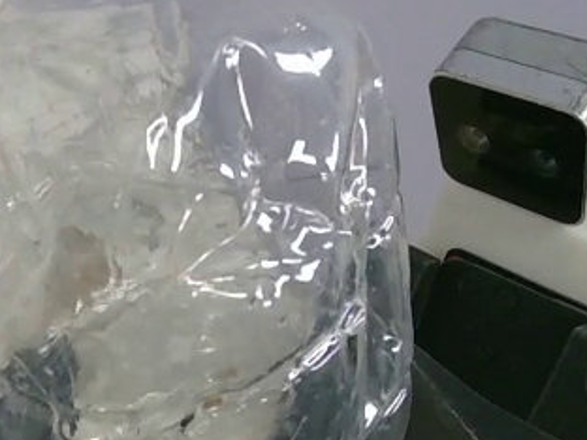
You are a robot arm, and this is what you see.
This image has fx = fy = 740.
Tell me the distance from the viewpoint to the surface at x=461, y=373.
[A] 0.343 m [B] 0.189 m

B

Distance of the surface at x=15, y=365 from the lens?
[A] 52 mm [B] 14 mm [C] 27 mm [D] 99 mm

D

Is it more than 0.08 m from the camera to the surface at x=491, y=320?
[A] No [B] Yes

B

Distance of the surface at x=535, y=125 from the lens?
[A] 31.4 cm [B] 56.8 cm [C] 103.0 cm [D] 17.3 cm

D

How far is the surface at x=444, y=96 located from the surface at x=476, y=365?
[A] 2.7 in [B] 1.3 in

A

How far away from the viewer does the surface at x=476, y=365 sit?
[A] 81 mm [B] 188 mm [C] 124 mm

B

